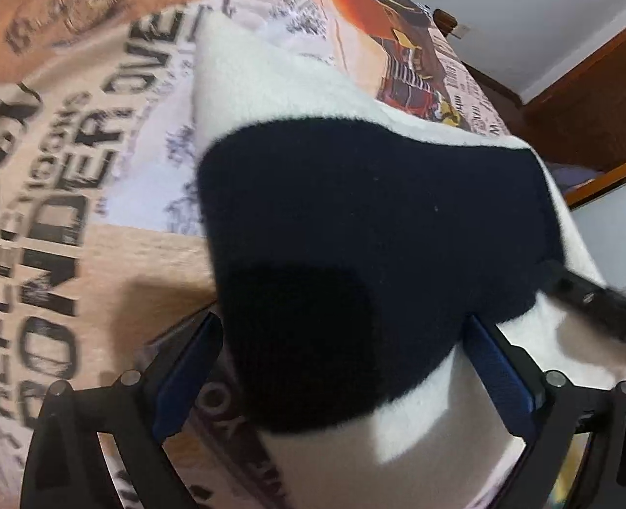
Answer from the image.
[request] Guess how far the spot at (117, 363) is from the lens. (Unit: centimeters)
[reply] 10.3 centimeters
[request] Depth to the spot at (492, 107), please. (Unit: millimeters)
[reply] 288 millimeters
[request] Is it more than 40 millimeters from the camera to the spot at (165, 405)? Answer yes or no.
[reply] yes
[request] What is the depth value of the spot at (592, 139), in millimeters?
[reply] 1096 millimeters
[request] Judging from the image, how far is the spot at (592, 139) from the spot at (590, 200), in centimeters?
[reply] 74.1 centimeters
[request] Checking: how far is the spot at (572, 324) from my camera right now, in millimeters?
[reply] 120 millimeters
